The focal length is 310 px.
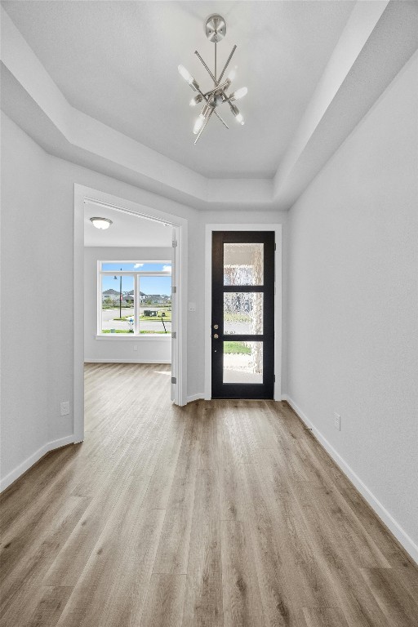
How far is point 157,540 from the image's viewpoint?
1713 mm

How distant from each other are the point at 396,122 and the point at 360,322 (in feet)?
4.00

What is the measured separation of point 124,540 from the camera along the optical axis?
171 cm

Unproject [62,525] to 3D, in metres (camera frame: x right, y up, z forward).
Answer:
(-0.86, -1.24, 1.83)

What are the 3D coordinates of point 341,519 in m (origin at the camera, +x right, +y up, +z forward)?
(0.80, -1.24, 1.88)

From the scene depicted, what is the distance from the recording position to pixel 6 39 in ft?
5.72

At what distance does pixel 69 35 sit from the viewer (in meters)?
1.86

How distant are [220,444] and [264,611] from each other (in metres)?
1.62

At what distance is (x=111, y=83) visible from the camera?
7.45 feet

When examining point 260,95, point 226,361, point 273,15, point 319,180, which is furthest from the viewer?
point 226,361

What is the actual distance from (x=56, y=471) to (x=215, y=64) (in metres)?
3.07

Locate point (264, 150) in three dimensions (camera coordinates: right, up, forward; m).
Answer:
(0.58, 1.71, 3.29)

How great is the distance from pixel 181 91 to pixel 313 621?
10.5ft

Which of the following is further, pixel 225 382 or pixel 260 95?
pixel 225 382

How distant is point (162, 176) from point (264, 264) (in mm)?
1750

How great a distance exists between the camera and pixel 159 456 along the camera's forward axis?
106 inches

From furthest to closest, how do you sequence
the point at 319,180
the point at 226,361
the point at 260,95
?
1. the point at 226,361
2. the point at 319,180
3. the point at 260,95

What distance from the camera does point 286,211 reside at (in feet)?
14.0

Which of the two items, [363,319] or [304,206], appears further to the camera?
[304,206]

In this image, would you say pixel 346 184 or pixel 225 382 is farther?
pixel 225 382

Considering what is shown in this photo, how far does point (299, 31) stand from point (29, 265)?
2.44 meters

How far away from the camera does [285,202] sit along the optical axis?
3.98 metres

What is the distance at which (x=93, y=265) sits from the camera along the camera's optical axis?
7.48 m
